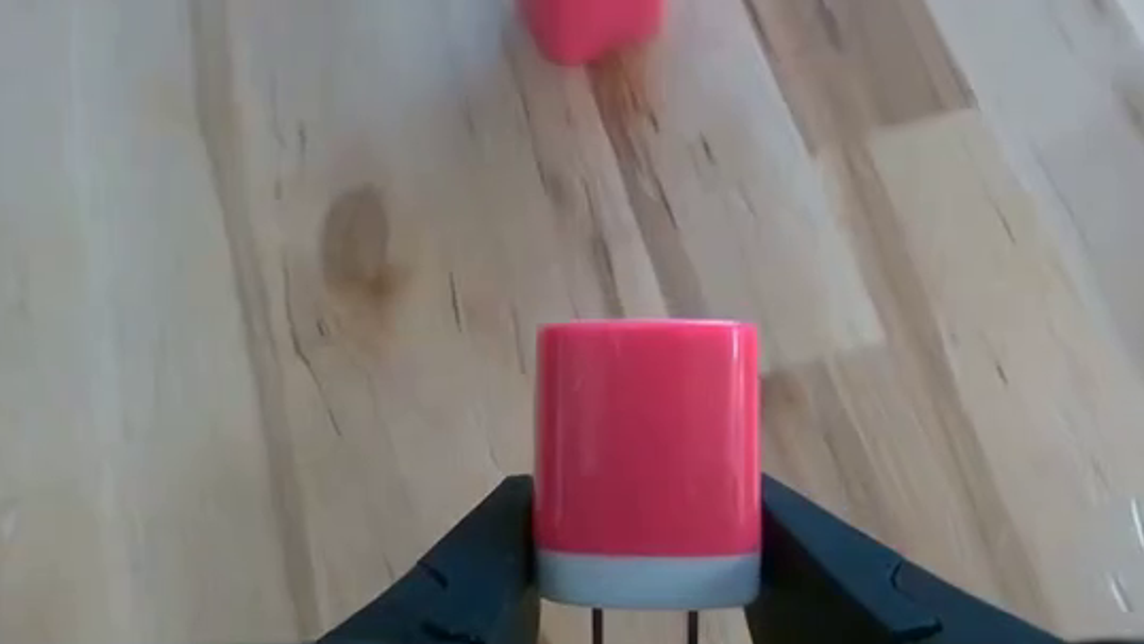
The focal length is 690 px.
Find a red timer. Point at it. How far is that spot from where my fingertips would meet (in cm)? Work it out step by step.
Where the fingertips would meet: at (650, 500), depth: about 10.9 cm
Red timer: at (647, 383), depth: about 8.0 cm
Ahead = object depth - fingertip depth = 8.0 - 10.9 = -2.9 cm
Right of the fingertips: about -0.3 cm
Down from the fingertips: about -1.8 cm
Distance = sqrt(ahead^2 + right^2 + down^2) = sqrt((-2.9)^2 + (-0.3)^2 + (-1.8)^2) = 3.4 cm
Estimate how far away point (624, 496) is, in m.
0.080
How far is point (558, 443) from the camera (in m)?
0.083
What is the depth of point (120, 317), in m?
0.163
